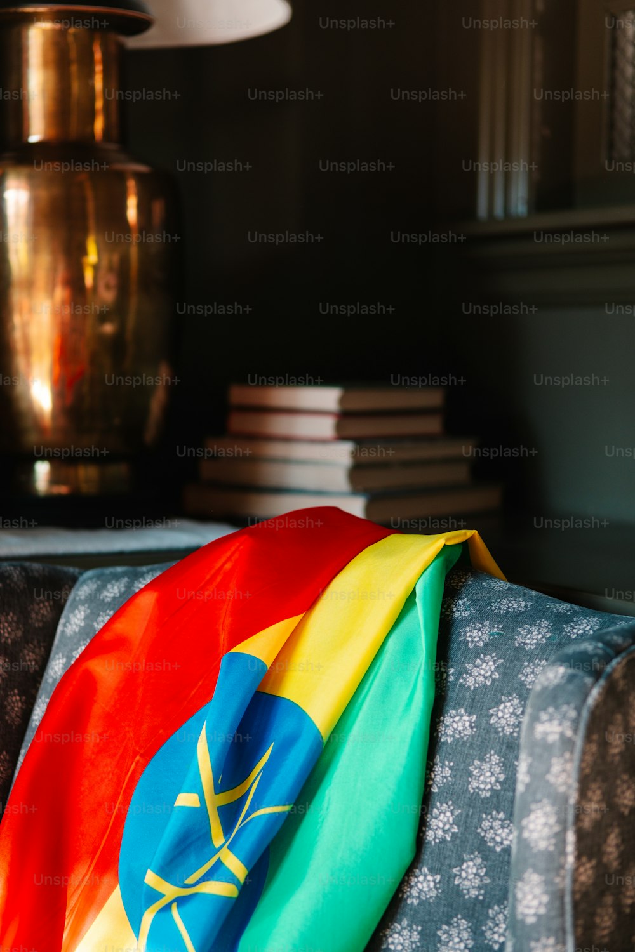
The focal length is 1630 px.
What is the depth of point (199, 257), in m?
1.491
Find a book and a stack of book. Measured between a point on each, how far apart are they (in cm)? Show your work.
Book: pixel (347, 502), depth ≈ 130.6 cm
Stack of book: pixel (340, 456), depth ≈ 130.5 cm
Difference in the image plane ≈ 3.8 cm
Depth difference = 130.6 - 130.5 = 0.1 cm
Total distance = √(difference in the image plane² + depth difference²) = √(3.8² + 0.1²) = 3.8 cm
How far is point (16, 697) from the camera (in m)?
1.114
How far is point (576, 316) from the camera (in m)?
1.405
